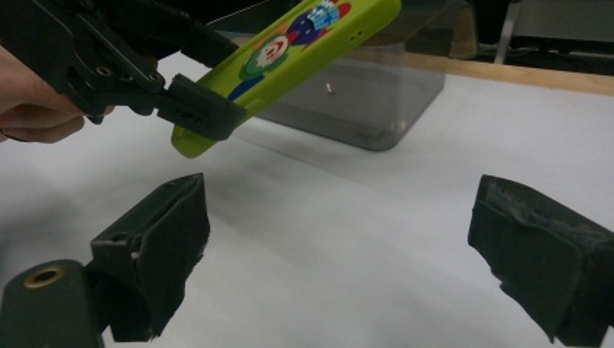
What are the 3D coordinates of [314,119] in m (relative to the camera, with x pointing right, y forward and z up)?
(0.008, 0.314, 0.053)

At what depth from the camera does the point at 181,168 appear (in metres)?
0.315

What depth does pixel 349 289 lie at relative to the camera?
0.638 ft

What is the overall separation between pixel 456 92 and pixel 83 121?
1.177 feet

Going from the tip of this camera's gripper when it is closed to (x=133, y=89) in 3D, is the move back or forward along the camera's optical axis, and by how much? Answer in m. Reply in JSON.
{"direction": "forward", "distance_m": 0.027}

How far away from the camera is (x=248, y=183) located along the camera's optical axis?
28.3 centimetres

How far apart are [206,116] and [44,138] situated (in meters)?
0.118

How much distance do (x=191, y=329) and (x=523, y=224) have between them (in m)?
0.186

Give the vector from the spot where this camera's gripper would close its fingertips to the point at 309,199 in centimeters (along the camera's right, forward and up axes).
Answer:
(-0.7, 14.6, -1.5)

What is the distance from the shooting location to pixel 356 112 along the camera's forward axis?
0.276 m

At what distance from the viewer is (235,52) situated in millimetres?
216

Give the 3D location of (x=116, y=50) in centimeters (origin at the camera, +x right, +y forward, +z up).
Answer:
(-8.4, 13.8, 5.4)

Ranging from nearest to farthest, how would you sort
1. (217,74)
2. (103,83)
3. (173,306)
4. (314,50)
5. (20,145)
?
(173,306) → (103,83) → (314,50) → (217,74) → (20,145)

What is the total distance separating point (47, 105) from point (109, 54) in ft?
0.184

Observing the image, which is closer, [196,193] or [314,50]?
[196,193]

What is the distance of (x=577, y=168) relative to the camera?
0.244 m

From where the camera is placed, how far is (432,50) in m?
0.288

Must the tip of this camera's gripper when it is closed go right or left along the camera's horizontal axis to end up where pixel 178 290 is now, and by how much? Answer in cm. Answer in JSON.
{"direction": "left", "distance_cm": 3.9}

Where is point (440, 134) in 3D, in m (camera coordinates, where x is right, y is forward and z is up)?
(0.129, 0.301, 0.038)

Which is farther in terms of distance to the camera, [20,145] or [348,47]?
[20,145]

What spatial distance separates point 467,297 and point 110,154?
1.217 feet

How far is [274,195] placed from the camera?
268mm

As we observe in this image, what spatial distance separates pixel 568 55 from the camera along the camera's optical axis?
1.528m

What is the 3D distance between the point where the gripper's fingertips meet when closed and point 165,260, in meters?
0.060

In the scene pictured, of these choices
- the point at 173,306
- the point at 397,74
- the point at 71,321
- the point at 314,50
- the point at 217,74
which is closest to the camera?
the point at 71,321

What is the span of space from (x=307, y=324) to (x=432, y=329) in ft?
0.225

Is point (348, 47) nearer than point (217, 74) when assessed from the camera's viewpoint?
Yes
